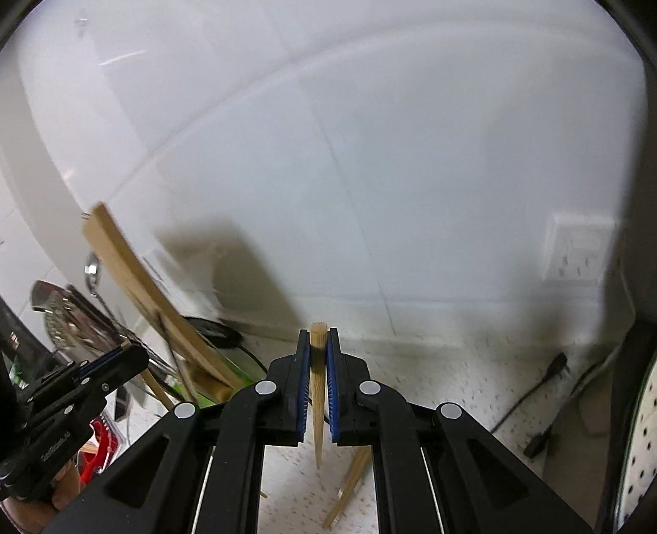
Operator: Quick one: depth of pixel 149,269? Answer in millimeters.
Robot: It's roughly 607 millimeters from the lens.
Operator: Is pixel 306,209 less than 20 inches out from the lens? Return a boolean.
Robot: True
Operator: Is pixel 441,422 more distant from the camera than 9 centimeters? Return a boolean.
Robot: False
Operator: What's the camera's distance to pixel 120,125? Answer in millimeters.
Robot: Its depth is about 266 millimeters.
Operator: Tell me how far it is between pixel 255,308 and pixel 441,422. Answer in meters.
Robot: I'd say 0.482 meters.
